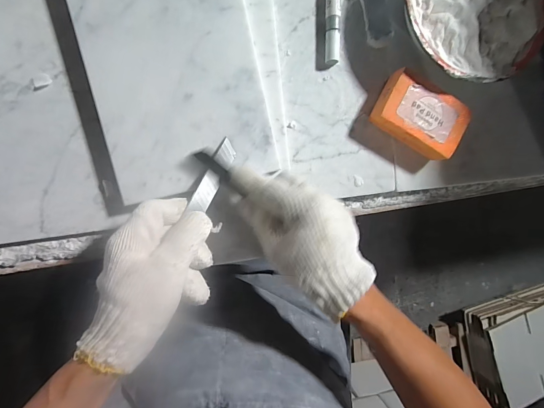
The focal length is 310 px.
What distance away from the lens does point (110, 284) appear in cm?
22.9

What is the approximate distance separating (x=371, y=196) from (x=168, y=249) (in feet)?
0.779

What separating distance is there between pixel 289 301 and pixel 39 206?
0.277 meters

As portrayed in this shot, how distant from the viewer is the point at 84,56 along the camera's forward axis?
27.2 centimetres

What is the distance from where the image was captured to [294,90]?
0.331 meters

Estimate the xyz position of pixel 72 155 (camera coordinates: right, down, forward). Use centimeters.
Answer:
(-18.8, -4.5, 29.3)

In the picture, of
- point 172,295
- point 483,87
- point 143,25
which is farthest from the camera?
point 483,87

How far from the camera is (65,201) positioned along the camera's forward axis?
29.5 centimetres

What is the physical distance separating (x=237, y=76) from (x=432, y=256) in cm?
127.0

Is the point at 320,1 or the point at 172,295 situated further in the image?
the point at 320,1

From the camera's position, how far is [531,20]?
1.069 feet

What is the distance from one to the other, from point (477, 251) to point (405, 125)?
134.7cm

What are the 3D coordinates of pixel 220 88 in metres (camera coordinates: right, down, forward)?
(-0.049, -0.109, 0.297)

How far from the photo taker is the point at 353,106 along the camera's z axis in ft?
1.133

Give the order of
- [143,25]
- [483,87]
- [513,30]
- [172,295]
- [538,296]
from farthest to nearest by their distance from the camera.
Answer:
1. [538,296]
2. [483,87]
3. [513,30]
4. [143,25]
5. [172,295]

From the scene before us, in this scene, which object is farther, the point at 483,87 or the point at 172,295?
the point at 483,87

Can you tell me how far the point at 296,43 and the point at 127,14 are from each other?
0.162 meters

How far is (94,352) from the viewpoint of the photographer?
0.219 meters

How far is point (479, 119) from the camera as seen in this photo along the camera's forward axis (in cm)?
37.3

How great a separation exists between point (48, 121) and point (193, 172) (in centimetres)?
14.0

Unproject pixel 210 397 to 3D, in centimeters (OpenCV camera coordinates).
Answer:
(-5.2, 16.4, 26.6)

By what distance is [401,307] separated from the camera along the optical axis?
49.04 inches
